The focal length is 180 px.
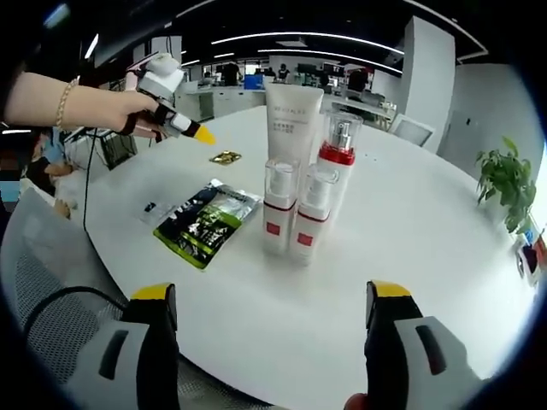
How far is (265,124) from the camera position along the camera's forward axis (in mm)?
707

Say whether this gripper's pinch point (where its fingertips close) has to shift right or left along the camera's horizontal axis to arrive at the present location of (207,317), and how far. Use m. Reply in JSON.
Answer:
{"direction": "left", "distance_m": 0.078}

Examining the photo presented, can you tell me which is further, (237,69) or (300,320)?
(237,69)

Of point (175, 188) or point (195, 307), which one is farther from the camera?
point (175, 188)

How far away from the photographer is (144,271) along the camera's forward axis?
185mm

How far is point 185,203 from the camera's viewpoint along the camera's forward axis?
0.287m

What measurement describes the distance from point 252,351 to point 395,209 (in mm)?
342

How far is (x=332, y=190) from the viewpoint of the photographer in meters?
0.147

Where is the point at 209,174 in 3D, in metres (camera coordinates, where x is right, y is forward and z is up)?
(-0.132, 0.370, 0.067)

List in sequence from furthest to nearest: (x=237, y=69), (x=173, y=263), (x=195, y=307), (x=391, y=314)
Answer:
(x=237, y=69) > (x=173, y=263) > (x=195, y=307) > (x=391, y=314)

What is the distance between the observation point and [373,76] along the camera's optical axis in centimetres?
372.7

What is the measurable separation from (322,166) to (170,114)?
0.253 m

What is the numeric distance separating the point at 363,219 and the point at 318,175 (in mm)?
184

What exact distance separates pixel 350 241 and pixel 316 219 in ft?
0.390

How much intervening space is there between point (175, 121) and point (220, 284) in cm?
25.2

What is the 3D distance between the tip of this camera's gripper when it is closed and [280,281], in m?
0.074

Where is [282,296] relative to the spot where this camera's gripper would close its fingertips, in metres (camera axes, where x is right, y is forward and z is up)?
(0.001, 0.051, -0.044)

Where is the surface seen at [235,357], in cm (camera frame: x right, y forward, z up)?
(-3.4, 12.4, -14.4)

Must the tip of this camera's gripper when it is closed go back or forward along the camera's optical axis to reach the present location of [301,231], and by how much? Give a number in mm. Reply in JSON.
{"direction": "forward", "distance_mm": 47}

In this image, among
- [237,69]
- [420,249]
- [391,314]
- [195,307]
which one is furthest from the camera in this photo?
[237,69]

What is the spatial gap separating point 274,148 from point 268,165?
46 mm

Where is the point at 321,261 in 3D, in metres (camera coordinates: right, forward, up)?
(0.064, 0.216, -0.071)

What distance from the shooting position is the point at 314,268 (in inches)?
8.21

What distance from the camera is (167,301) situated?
0.079m

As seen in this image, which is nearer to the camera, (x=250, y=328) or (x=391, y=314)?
(x=391, y=314)

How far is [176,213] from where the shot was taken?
0.270 meters

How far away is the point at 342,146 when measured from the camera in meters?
0.163
